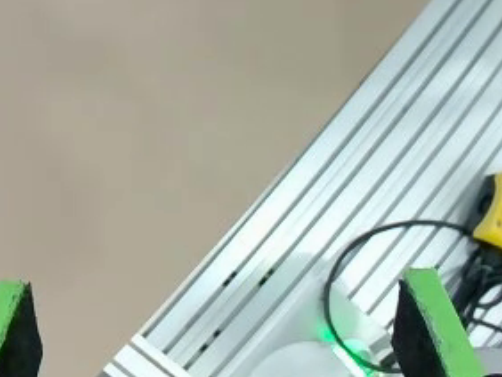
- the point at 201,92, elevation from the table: 0.0 centimetres
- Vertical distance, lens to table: 56.2 centimetres
